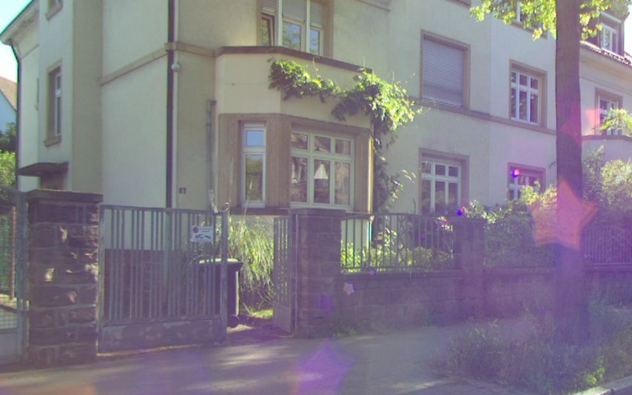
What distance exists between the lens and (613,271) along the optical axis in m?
14.2

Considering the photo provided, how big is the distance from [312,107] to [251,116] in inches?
51.5

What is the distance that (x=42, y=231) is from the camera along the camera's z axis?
7.26 metres

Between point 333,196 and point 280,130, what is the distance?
1.94 m

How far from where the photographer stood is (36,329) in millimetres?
7218

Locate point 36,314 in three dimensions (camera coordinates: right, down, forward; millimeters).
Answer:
(-2898, 1198, 7182)

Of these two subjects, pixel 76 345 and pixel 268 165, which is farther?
pixel 268 165

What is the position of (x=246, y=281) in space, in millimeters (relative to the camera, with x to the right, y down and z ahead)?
(-1236, 1474, 12063)

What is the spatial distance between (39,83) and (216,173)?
7.86m

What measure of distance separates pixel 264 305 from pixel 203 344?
11.3 ft

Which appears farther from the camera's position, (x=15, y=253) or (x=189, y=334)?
(x=189, y=334)

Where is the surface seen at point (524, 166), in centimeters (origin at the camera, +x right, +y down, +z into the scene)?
(676, -100, 2062)

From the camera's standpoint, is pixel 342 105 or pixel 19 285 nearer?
pixel 19 285

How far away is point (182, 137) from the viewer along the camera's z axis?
13.7 metres

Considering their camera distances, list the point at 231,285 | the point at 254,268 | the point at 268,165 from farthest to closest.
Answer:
the point at 268,165
the point at 254,268
the point at 231,285

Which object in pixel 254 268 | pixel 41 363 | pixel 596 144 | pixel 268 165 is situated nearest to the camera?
pixel 41 363

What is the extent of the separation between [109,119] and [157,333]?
9.75 m

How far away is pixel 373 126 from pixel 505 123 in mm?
5962

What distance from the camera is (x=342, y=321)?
374 inches

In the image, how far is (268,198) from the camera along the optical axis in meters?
13.6

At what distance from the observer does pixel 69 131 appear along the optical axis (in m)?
16.9

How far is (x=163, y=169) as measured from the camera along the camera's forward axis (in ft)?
46.2

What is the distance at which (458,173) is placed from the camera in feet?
62.7
